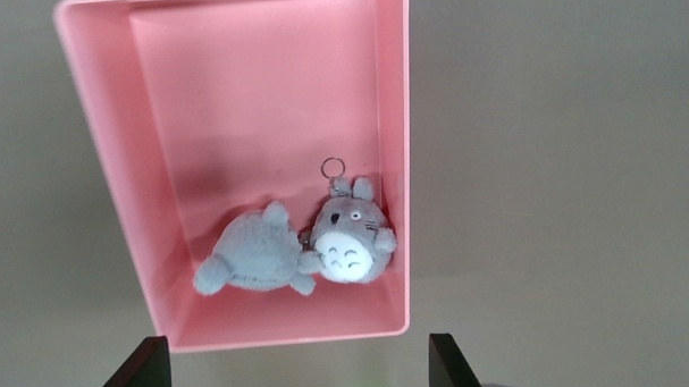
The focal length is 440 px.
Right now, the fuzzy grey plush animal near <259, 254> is 0.26 meters from the gripper tips.
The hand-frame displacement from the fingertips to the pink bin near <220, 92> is 0.09 meters to the left, 0.11 meters up and 0.27 meters forward.
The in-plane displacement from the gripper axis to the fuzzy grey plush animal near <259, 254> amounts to 0.05 meters to the left and 0.04 meters down.
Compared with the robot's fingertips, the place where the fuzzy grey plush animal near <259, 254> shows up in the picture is higher.
